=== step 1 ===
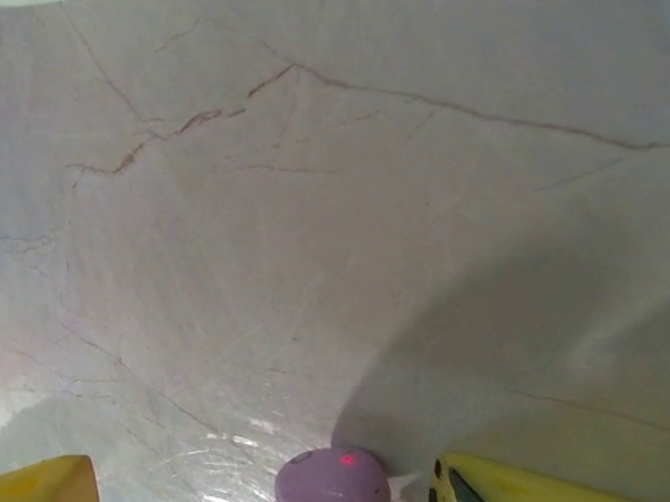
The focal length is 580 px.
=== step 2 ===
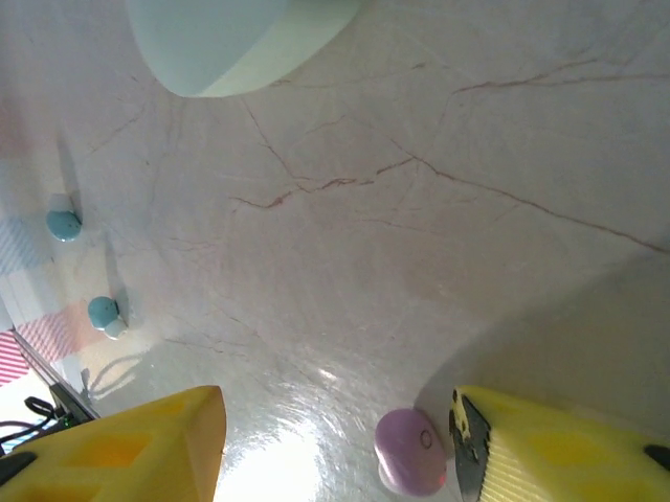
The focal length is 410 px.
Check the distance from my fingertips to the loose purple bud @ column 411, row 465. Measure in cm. The loose purple bud @ column 411, row 465 is 2.6 centimeters away.
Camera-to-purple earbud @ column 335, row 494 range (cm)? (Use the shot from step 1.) Looks like 9.3 centimeters.
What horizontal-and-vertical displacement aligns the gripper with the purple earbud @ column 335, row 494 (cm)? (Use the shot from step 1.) Approximately 1.2 centimeters to the right and 0.2 centimeters down.
